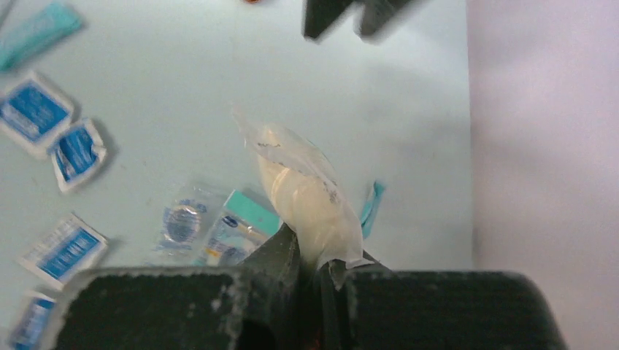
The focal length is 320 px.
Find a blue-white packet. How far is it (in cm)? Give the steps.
Pixel: (37, 109)
Edge pixels: (14, 140), (55, 87)
Size in pixels = √((55 - 14)² + (140 - 87)²) = 67 px
Actual size ≈ 5.2 cm
Distance from the camera = focal length × actual size / size in pixels = 320 × 5.2 / 67 = 24.8 cm
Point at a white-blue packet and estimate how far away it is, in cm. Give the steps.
Pixel: (78, 156)
Edge pixels: (63, 133), (88, 178)
Size in pixels = √((88 - 63)² + (178 - 133)²) = 51 px
Actual size ≈ 4.2 cm
Distance from the camera = focal length × actual size / size in pixels = 320 × 4.2 / 51 = 26.4 cm
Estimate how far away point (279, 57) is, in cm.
36.1
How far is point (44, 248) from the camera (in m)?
0.247
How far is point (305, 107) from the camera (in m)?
0.371
